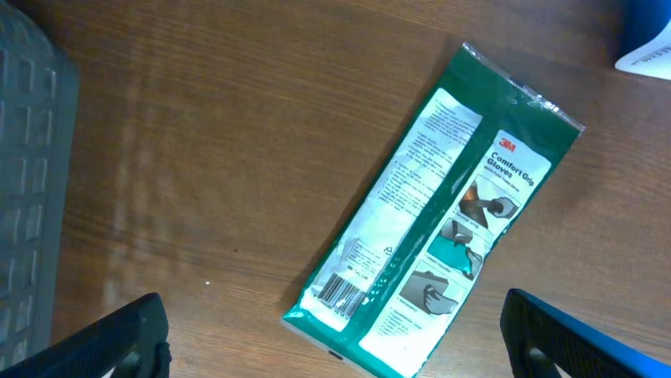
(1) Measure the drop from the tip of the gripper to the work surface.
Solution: The tips are 23.3 centimetres up.
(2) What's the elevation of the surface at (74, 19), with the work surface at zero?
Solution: Its height is 0.0 centimetres.
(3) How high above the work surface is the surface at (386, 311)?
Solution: It's 1.7 centimetres up.
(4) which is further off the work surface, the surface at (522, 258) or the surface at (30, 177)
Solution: It's the surface at (30, 177).
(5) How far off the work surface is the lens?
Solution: The camera is at 32.7 centimetres.
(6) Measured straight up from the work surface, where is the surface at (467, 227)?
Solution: It's 1.7 centimetres up.
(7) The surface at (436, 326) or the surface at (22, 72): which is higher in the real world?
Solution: It's the surface at (22, 72).
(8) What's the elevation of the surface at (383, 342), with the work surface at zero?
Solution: Its height is 1.7 centimetres.
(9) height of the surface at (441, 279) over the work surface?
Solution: It's 1.9 centimetres up.
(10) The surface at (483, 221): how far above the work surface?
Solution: It's 1.8 centimetres up.
